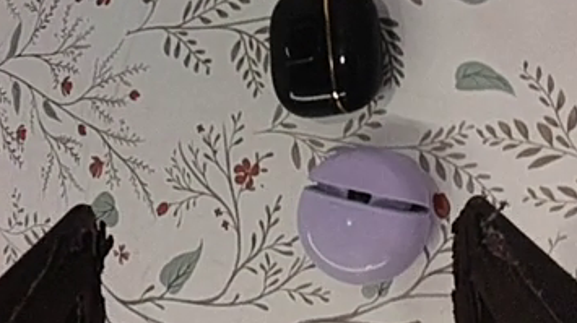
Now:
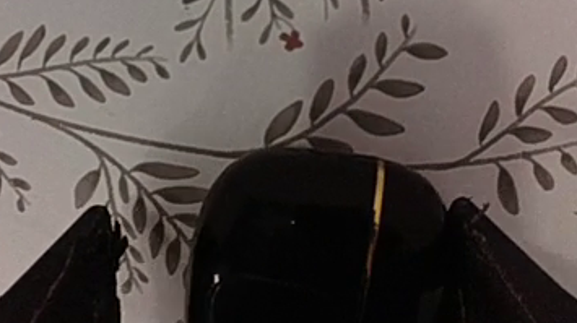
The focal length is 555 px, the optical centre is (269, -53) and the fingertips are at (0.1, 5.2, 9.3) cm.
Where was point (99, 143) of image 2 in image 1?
[240, 27]
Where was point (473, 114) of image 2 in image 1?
out of view
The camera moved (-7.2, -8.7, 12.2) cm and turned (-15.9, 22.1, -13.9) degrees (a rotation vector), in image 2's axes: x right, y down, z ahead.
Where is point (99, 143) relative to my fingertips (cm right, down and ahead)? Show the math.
In image 1: (240, 27)
Lens distortion: large, but it has little effect on this depth
With the camera's turn undone = (240, 27) rotated by (15.9, -22.1, 13.9) degrees = (8, -167)
Parallax in y = -167 - 143 = -310 px
Pixels from centre = -167 - (-53) = -114 px
Depth = (focal length * move down - pixels from centre * move ahead) / parallax = (555 * (-8.7) - (-114) * 12.2) / (-310) = (-4828.5 - (-1390.8)) / (-310) = -3437.7 / (-310) = 11.1 cm
Right of the camera ≈ -3.7 cm
Down from the camera ≈ 4.2 cm
Offset = (right, down, depth) - fingertips = (-3.7, 4.2, 11.1) - (0.1, 5.2, 9.3) = (-3.8, -1.0, 1.8) cm
Between the fingers? no
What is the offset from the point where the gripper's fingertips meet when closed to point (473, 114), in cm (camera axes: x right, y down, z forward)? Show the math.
In image 1: out of view, so can't triangulate
Depth by eye ≈ 9.9 cm
Right of the camera ≈ 3.9 cm
Down from the camera ≈ 3.2 cm
Offset = (right, down, depth) - fingertips = (3.9, 3.2, 9.9) - (0.1, 5.2, 9.3) = (3.8, -2.0, 0.6) cm
Between the fingers? maybe
